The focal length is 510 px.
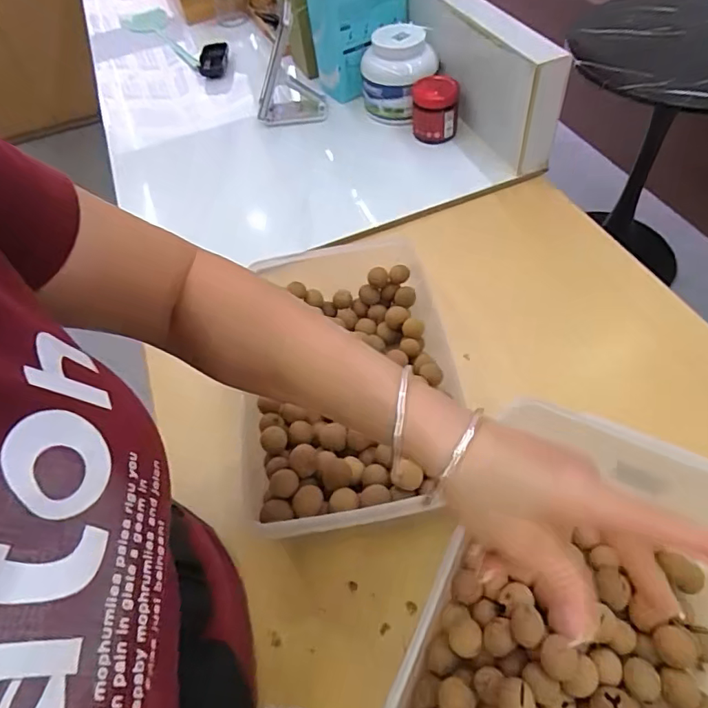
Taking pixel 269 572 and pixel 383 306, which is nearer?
pixel 269 572

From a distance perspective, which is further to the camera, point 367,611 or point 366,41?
point 366,41

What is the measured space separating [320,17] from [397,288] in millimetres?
494

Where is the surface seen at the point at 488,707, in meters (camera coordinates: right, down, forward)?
(0.095, 0.243, 0.374)

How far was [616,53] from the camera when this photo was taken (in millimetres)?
1125

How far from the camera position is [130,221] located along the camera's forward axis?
1.038 feet

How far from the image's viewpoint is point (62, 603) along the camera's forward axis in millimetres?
183

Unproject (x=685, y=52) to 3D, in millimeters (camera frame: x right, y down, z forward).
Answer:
(782, -710, 1093)

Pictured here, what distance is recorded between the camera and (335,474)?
0.43 m

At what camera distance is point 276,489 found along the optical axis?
0.42 meters

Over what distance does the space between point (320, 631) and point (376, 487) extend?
5.00 inches

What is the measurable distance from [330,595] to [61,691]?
0.30m

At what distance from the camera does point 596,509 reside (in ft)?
0.79

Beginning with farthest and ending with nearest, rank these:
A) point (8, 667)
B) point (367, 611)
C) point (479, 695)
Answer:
point (367, 611), point (479, 695), point (8, 667)

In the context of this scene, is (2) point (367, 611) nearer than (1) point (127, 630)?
No

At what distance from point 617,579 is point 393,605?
17.6cm

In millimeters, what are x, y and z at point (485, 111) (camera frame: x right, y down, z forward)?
(222, -411, 806)

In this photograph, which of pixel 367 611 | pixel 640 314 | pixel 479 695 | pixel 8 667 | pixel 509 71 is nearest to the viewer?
pixel 8 667

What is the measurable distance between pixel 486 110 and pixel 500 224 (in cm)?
30.9

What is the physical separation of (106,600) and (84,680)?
24 millimetres

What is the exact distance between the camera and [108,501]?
0.21m

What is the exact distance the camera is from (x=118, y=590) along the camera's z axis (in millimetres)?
205

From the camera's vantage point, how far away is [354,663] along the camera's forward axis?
0.42 metres
